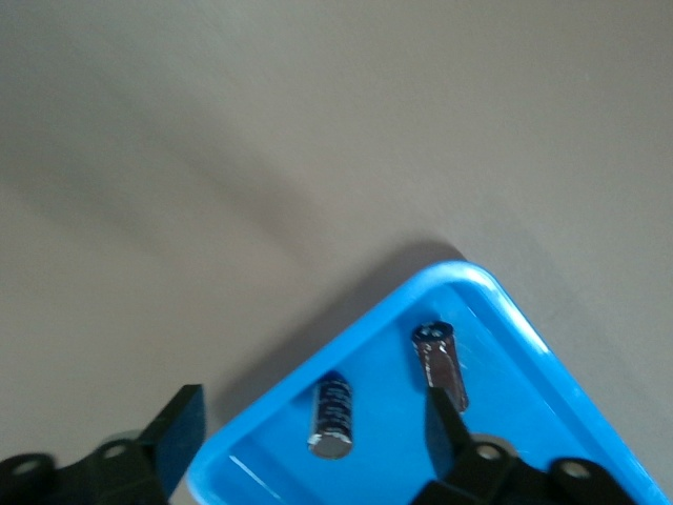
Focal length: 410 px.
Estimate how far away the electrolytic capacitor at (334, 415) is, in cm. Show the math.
True span ≈ 2.5 cm
Edges: (313, 415), (351, 415)
Span in pixels = 351 - 313 = 38 px
Depth = focal length * true span / span in pixels = 410 * 2.5 / 38 = 27.0 cm
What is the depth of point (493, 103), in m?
0.260
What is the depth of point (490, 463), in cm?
10.2
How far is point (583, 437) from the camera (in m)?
0.313
